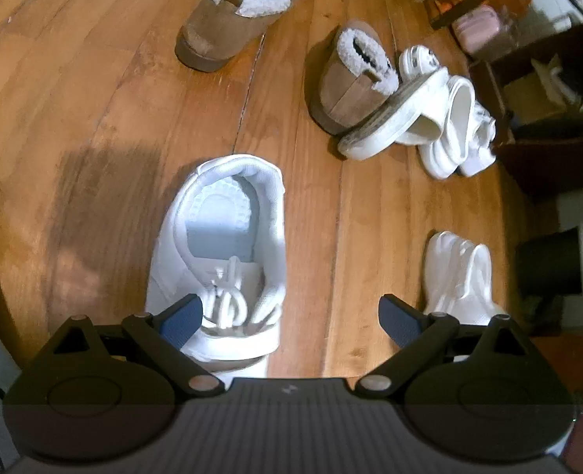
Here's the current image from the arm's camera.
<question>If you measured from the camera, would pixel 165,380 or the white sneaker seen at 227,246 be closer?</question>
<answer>Pixel 165,380.</answer>
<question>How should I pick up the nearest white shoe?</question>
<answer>Pinch one side of its collar.</answer>
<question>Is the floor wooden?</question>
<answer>Yes, the floor is made of wood.</answer>
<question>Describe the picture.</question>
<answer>Several white shoes and brown fuzzy-lined footwear sit on a wooden floor, with a black gripper in the foreground.</answer>
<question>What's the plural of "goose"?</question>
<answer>Geese.</answer>
